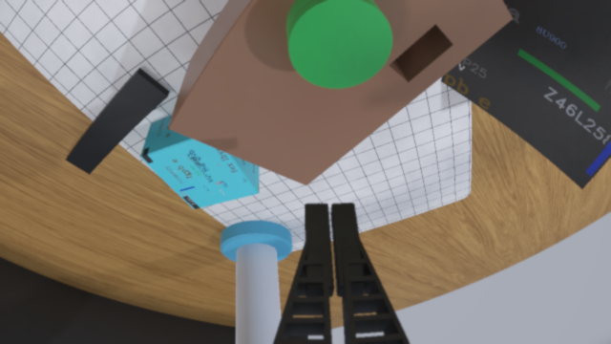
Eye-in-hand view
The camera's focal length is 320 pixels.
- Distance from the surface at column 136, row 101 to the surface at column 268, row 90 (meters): 0.124
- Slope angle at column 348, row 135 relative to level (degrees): 0
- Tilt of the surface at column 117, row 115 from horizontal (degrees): 0
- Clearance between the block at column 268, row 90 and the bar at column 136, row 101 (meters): 0.031
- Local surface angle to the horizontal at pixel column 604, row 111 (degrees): 55
